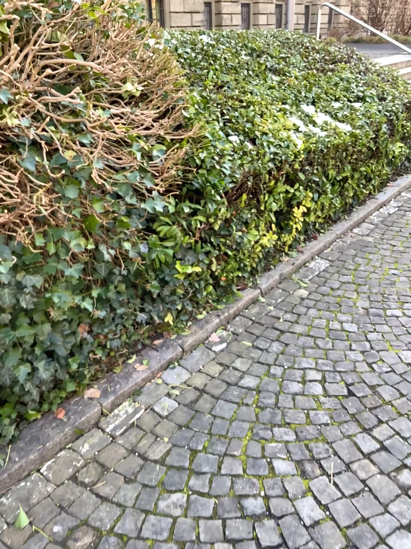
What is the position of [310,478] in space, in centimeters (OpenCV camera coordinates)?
(41, 81, 176)

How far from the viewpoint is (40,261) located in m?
1.75

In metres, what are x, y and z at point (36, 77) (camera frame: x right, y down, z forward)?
(-0.68, -0.78, 1.86)

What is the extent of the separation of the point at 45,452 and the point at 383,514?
132 centimetres

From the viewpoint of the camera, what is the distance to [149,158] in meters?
2.41

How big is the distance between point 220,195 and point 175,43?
6.03 feet

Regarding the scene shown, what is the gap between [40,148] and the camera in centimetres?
189

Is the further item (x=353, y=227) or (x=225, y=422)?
(x=353, y=227)

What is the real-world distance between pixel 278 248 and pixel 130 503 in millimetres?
2099

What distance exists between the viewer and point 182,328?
2.59 metres

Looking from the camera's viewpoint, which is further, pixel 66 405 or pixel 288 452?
pixel 66 405

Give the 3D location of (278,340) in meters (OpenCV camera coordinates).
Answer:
(0.41, 0.41, 2.57)

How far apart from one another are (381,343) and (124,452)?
147cm

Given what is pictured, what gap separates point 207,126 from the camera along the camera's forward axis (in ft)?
8.09

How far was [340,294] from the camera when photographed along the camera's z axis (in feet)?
9.84

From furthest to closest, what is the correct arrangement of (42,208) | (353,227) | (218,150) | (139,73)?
(353,227) > (218,150) > (139,73) > (42,208)

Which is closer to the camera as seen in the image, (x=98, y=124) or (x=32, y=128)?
(x=32, y=128)

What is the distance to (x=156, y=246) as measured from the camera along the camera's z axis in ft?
7.75

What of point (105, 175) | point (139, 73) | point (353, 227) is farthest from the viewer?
point (353, 227)

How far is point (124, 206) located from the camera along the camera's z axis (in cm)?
212

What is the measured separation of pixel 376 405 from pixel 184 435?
0.88 meters

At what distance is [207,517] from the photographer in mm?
1638

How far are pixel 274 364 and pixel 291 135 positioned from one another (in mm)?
1774
